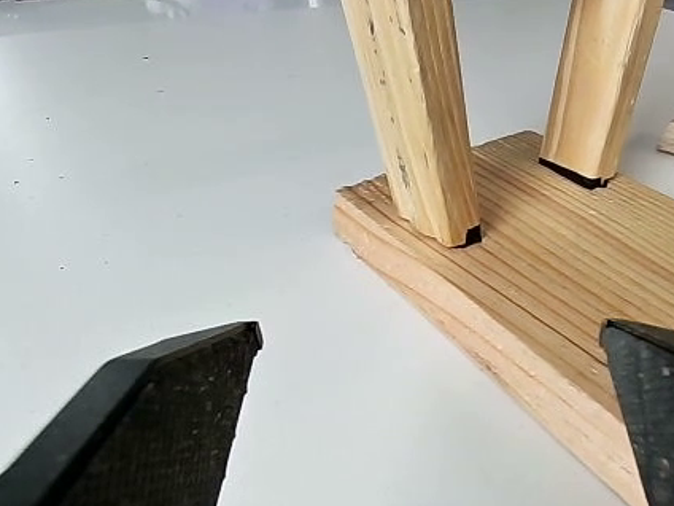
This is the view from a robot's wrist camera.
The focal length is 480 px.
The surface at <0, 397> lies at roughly 18.3cm from the camera.
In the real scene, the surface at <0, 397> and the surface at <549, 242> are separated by 21.7cm, point to point.
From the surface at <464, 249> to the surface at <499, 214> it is 3.6cm.
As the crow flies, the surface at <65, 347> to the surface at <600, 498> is 20.2cm.
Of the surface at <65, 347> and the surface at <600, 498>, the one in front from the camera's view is the surface at <600, 498>.
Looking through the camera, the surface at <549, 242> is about 20.4cm away.
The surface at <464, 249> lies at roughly 20.1cm from the camera.
